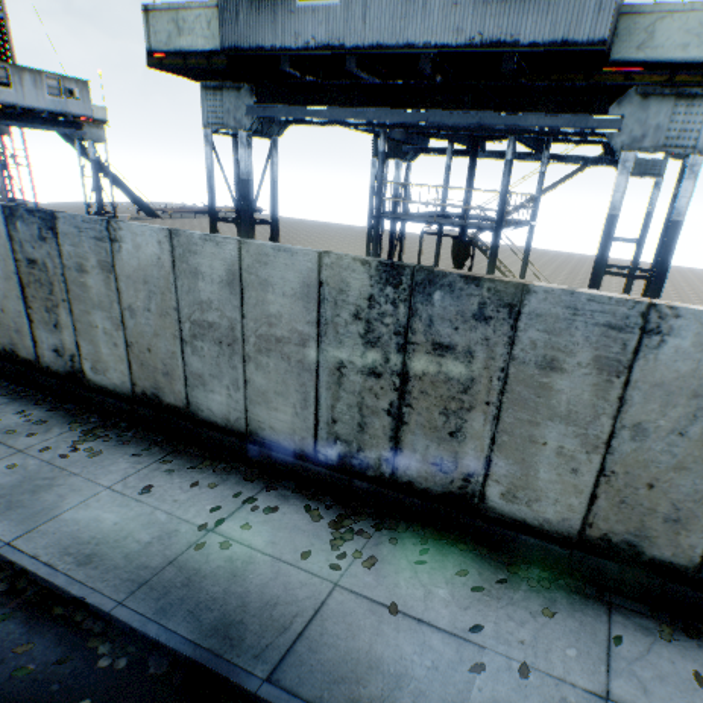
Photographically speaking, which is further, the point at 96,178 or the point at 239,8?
the point at 96,178

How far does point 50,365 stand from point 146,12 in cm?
725

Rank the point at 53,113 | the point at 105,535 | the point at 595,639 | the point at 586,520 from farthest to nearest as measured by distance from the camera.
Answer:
the point at 53,113 > the point at 105,535 > the point at 586,520 > the point at 595,639

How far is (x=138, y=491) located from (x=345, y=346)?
144 inches

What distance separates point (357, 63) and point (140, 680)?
379 inches

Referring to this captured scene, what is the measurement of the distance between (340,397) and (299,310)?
1259mm

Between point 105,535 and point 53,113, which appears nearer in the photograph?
point 105,535

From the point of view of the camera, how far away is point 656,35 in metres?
7.87

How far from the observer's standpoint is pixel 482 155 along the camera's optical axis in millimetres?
18315

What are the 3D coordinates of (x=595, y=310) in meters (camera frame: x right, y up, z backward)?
(2.46, 0.39, -4.80)

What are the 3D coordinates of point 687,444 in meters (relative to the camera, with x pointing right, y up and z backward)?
(3.42, -0.95, -4.67)

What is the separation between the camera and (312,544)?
6025 millimetres

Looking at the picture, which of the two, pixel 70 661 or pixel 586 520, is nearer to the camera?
pixel 70 661

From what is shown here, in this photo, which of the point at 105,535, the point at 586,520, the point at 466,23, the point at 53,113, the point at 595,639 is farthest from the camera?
the point at 53,113

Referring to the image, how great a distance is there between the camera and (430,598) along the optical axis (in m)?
5.23

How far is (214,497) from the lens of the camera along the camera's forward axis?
6891 mm

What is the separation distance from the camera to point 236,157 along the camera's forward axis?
1362 centimetres

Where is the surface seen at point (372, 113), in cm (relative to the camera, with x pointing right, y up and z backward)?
(47, 474, -1040)

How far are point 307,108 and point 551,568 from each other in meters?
10.1

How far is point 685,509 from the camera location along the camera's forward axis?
189 inches

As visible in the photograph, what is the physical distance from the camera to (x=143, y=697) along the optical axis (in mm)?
4280

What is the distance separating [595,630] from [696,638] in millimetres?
1081

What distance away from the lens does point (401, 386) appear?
6.06 meters
